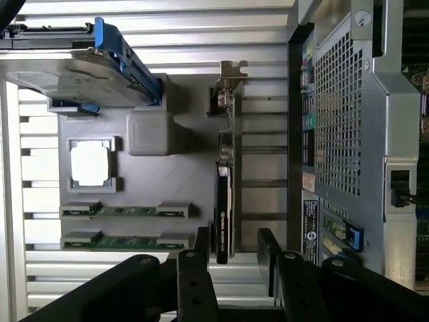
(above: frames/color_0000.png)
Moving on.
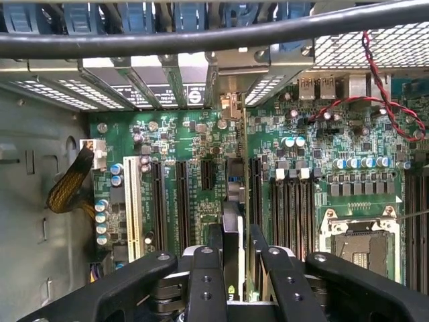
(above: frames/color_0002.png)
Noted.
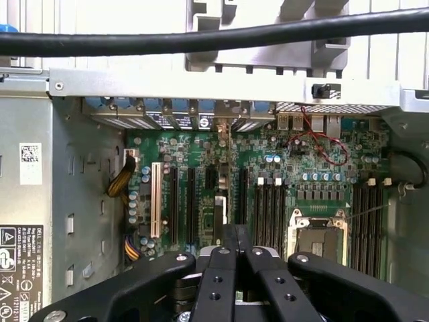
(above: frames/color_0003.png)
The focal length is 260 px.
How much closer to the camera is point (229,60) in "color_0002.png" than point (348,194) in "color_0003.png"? 0.211 m
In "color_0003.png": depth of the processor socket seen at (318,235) 0.323 m
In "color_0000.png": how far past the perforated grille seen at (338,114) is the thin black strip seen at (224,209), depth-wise 0.036 m
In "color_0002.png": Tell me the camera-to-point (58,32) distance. 0.105 m
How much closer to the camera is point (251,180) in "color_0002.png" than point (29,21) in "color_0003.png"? 0.091 m
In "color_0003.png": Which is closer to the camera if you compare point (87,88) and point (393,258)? point (87,88)
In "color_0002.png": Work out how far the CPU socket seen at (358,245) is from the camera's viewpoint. 0.234 m
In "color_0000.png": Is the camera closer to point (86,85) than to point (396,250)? no
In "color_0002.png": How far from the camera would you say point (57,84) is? 0.130 m
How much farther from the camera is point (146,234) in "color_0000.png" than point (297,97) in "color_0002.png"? 0.094 m
